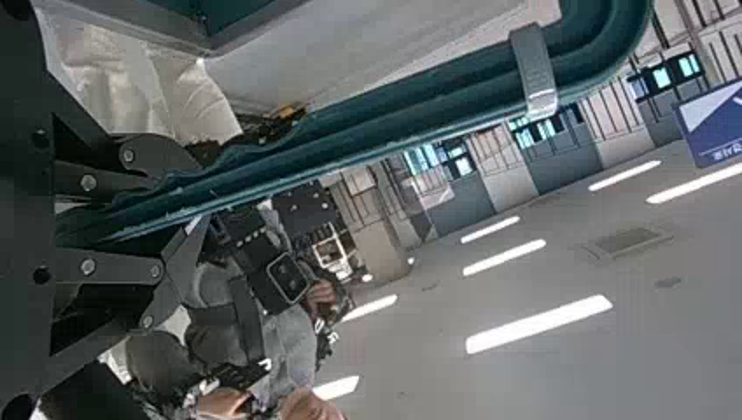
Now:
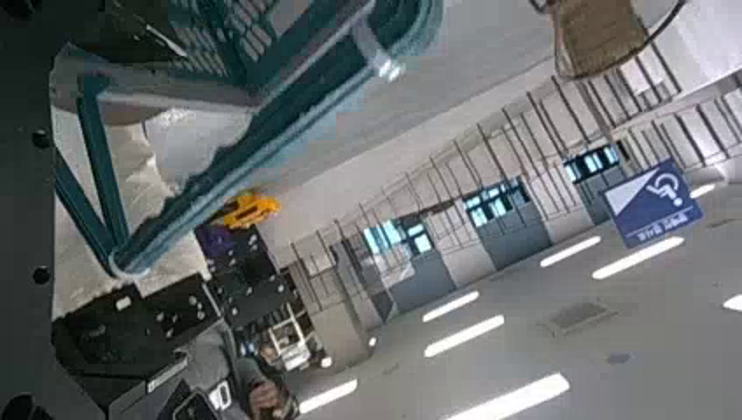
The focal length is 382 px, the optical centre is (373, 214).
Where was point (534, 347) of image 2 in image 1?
[577, 269]
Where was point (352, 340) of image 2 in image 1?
[392, 259]
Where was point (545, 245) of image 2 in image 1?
[595, 170]
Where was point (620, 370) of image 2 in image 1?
[669, 293]
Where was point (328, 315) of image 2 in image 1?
[368, 232]
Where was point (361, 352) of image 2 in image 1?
[400, 269]
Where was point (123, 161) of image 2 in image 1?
[170, 62]
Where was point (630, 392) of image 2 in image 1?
[679, 314]
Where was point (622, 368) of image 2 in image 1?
[671, 291]
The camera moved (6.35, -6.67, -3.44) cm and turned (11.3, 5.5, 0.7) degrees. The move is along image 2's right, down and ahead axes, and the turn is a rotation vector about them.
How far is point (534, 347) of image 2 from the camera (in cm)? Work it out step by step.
Match in image 1: (577, 269)
Lens distortion: small
Without the rotation = (577, 269) rotated by (-11.3, -5.5, -0.7) degrees = (541, 342)
Parallax in x = 541 - 534 = 7 px, too small to triangulate
Estimated depth ≈ 394.9 cm
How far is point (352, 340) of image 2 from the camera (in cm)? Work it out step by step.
Match in image 1: (392, 259)
Lens distortion: small
Without the rotation = (392, 259) rotated by (-11.3, -5.5, -0.7) degrees = (356, 338)
Parallax in x = 356 - 352 = 4 px, too small to triangulate
Estimated depth ≈ 638.1 cm
